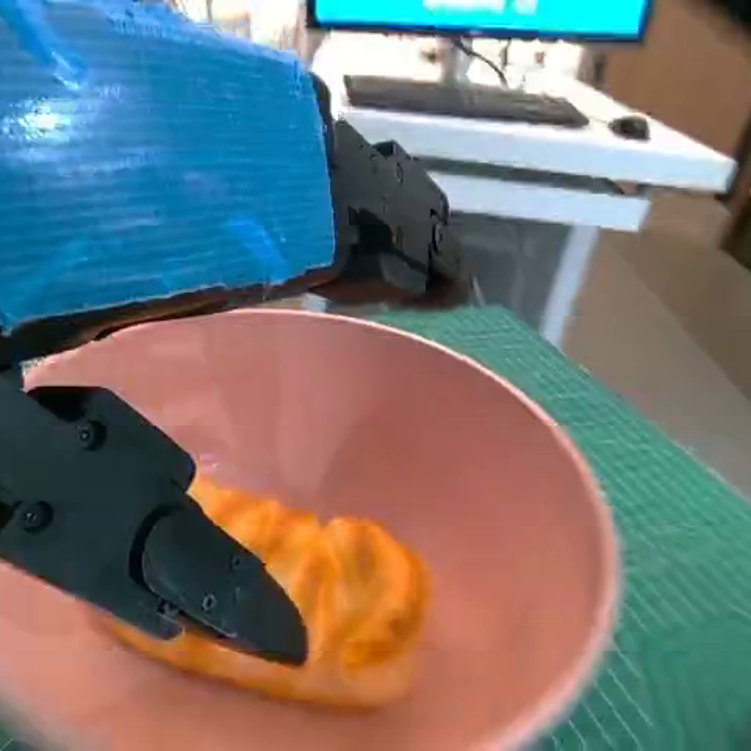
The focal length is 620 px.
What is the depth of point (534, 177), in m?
0.98
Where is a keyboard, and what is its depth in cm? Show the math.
Position in the image: (463, 102)
Endpoints: (347, 89), (577, 110)
Size in the image = √((577 − 347)² + (110 − 89)²) = 231 px
Physical size ≈ 39.8 cm
Distance = focal length × physical size / size in the image = 620 × 39.8 / 231 = 106.8 cm
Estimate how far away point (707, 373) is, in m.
1.83
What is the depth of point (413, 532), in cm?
25.2
